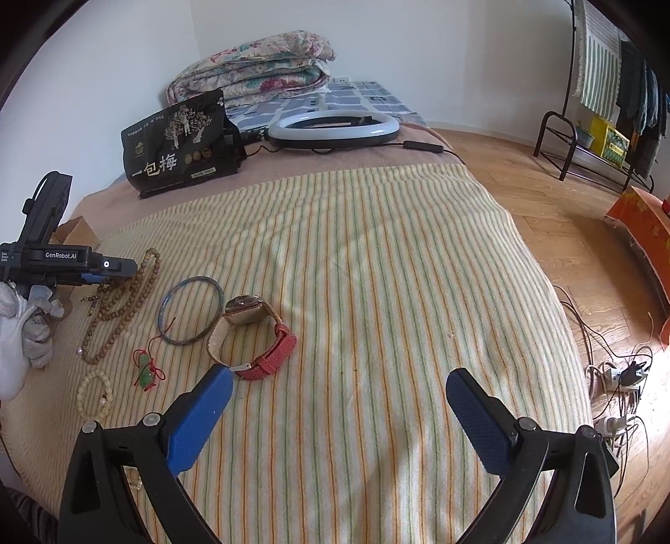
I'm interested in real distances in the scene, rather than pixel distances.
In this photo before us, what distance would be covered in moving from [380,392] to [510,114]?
2004mm

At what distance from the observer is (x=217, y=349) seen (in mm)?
176

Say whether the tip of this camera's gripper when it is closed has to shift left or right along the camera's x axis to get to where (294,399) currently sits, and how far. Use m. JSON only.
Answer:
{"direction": "left", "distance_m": 0.029}

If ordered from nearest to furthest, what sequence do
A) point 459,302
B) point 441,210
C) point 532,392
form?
1. point 532,392
2. point 459,302
3. point 441,210

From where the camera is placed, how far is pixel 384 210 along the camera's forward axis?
25.7 centimetres

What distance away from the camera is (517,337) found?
0.16m

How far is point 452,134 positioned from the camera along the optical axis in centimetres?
129.2

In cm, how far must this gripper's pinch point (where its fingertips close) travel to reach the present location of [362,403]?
4.2

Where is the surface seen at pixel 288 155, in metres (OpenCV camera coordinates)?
(-0.080, -0.225, 0.380)

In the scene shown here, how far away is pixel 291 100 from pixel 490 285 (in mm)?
1001

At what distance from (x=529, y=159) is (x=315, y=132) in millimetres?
1598

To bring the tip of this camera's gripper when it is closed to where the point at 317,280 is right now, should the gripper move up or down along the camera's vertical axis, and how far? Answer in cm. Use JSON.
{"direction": "up", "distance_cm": 4.6}

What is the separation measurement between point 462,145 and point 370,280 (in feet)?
4.76

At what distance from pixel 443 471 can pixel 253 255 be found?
0.23 metres

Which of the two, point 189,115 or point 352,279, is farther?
point 189,115

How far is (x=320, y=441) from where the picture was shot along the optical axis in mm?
136

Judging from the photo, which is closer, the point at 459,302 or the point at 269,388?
the point at 269,388

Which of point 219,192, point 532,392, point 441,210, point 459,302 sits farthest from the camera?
point 219,192

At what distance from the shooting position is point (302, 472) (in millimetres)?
125

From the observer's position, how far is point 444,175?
0.30 meters

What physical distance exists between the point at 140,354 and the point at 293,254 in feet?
0.56

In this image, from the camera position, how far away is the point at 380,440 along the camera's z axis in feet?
0.44

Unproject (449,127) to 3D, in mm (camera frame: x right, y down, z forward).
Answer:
(745, -1088, 1334)

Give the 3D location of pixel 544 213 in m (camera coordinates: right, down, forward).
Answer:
(0.867, -0.328, 0.780)

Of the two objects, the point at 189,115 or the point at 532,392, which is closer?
the point at 532,392

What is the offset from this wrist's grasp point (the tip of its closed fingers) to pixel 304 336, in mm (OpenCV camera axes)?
(-24, -4, 53)

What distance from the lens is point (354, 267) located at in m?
0.21
